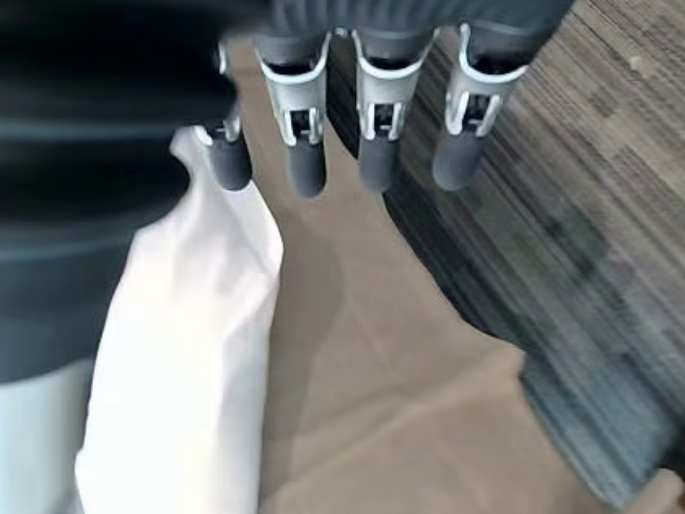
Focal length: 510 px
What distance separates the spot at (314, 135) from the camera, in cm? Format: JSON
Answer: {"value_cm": 15.3}
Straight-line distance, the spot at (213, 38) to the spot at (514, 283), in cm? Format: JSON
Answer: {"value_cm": 79.3}
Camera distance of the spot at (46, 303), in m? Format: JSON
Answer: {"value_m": 0.069}
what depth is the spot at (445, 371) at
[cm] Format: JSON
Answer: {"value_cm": 52.0}
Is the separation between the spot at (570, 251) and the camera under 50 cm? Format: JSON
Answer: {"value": false}
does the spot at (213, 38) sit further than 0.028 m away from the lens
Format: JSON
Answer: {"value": true}
